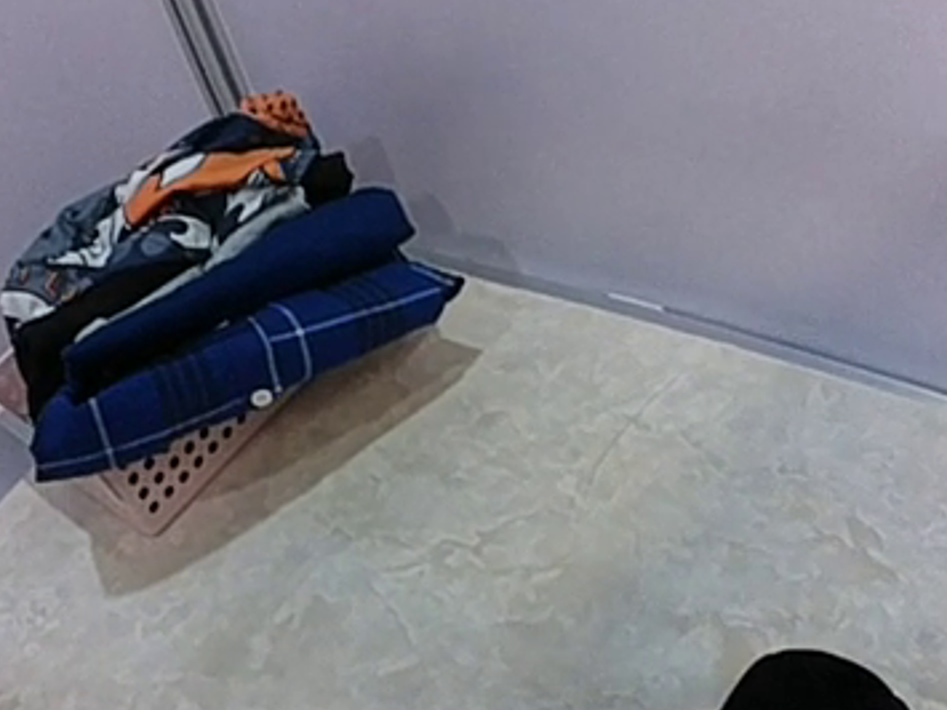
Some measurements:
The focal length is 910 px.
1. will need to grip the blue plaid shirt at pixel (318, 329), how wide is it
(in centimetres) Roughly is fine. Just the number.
5
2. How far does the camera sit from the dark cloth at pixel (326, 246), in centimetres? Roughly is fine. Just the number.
57
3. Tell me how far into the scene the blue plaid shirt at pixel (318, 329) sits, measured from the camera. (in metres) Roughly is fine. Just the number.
0.54
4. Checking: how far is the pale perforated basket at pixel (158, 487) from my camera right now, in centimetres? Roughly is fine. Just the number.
58
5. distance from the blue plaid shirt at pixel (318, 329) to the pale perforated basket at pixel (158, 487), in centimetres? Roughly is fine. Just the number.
16
